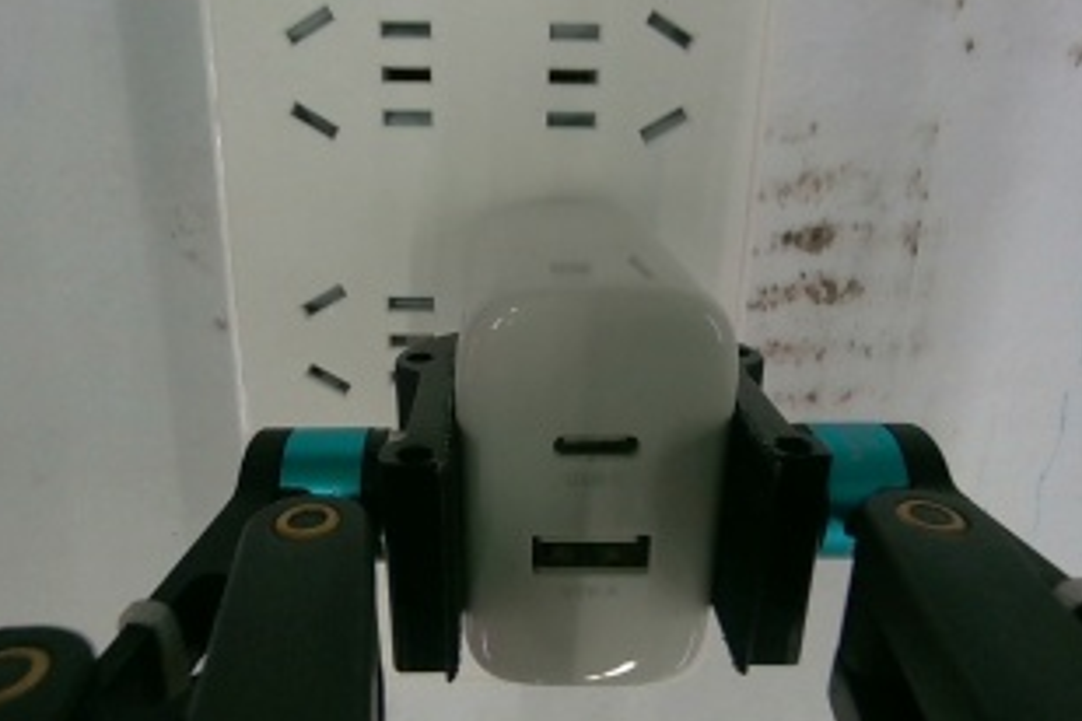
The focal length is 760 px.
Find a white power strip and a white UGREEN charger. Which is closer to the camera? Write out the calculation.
White power strip: at (460, 78), depth ~ 11.4 cm
White UGREEN charger: at (593, 344), depth ~ 8.2 cm
Compare the depths: 8.2 < 11.4
Answer: white UGREEN charger
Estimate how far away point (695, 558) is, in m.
0.09
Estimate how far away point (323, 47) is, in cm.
11.2
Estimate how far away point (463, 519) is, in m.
0.09
